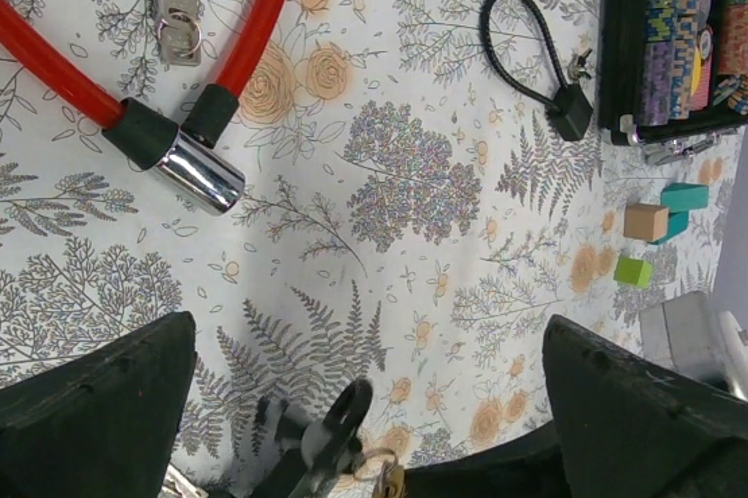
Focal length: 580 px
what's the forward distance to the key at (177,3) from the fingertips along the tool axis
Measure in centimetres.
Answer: 15.7 cm or so.
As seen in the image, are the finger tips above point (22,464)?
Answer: Yes.
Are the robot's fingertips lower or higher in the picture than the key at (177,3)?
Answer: The robot's fingertips are lower in the picture.
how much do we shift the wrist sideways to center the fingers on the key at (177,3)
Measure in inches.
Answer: Roughly 3.2 in to the left.
